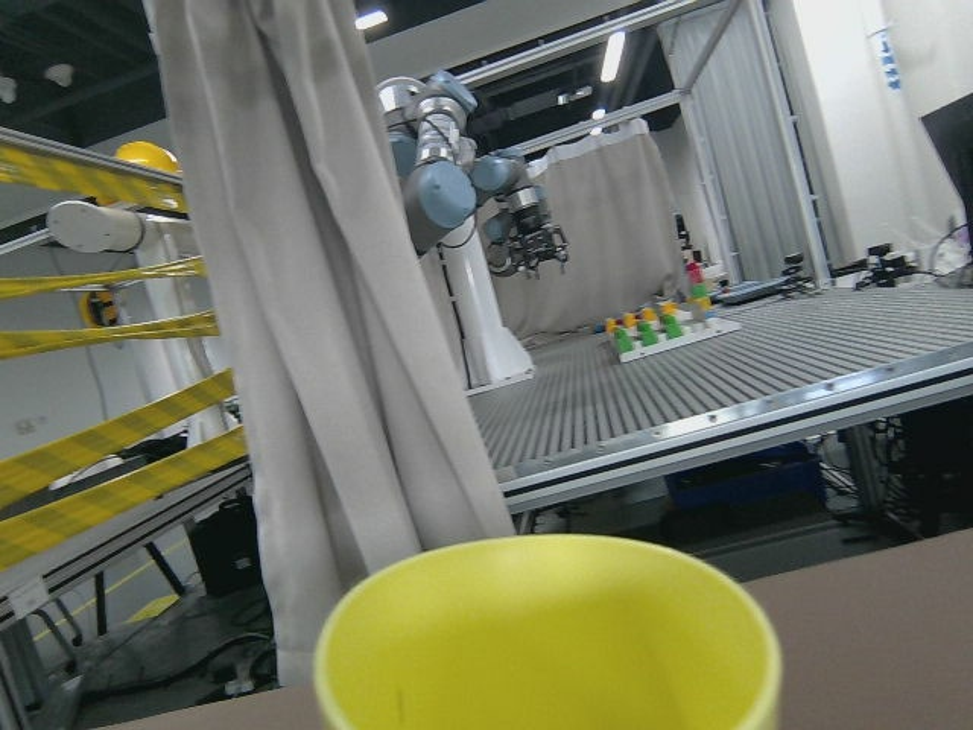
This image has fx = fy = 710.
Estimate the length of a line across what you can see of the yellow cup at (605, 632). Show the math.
Actual size ~ 8.1 cm
Opposite edges: (323, 632), (773, 632)
Size in the image = 773 - 323 = 450 px
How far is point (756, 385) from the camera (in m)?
1.081
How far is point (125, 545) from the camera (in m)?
1.466
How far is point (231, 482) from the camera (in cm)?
191.5
